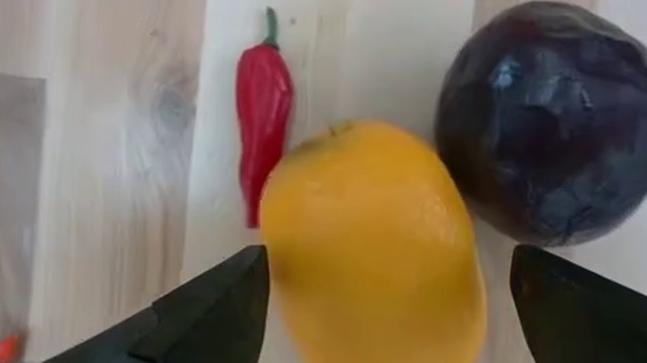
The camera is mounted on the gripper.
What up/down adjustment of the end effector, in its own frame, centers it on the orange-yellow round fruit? Go 0.1 inches up.
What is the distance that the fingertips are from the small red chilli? About 2.5 inches from the small red chilli.
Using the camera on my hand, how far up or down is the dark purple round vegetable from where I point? That's 1.3 inches up, gripper frame.
